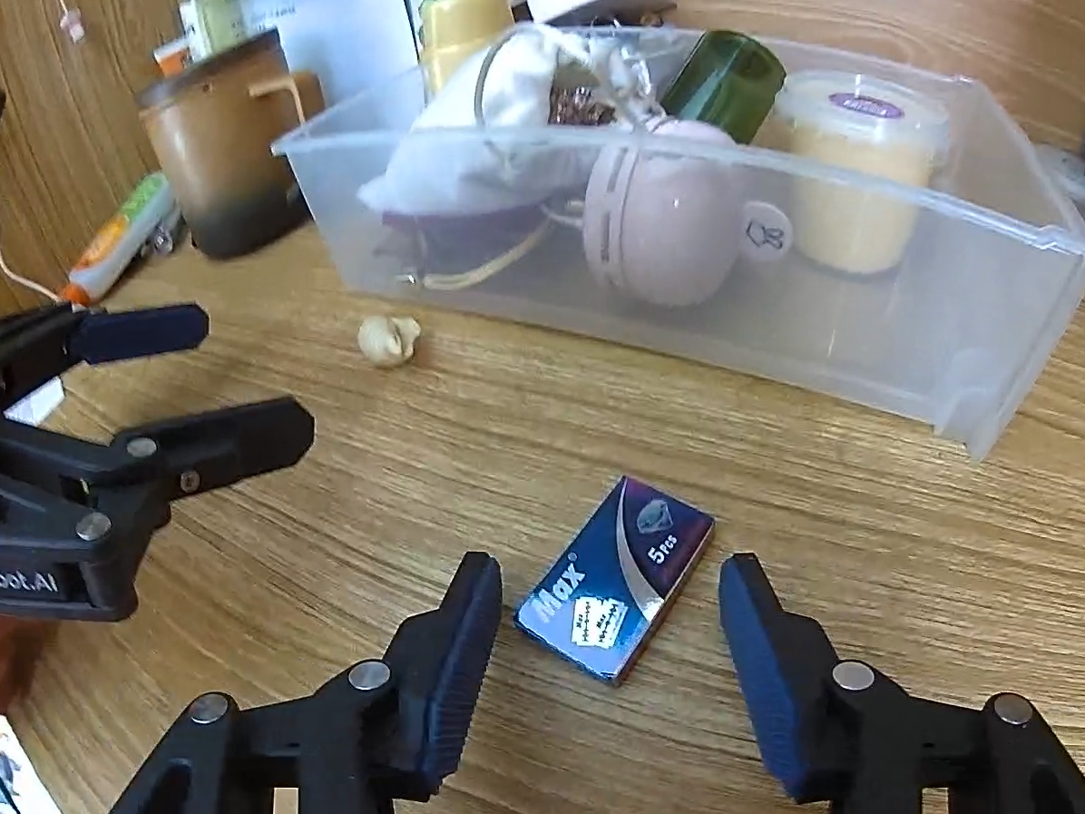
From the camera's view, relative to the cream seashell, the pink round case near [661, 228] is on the right.
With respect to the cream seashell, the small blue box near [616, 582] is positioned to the right in the frame.
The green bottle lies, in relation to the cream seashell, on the right side of it in the image.
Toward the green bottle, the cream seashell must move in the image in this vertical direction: up.
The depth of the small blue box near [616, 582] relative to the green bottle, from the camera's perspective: closer.
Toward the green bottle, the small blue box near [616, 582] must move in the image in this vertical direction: up.
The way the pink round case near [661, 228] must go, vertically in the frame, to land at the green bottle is up.
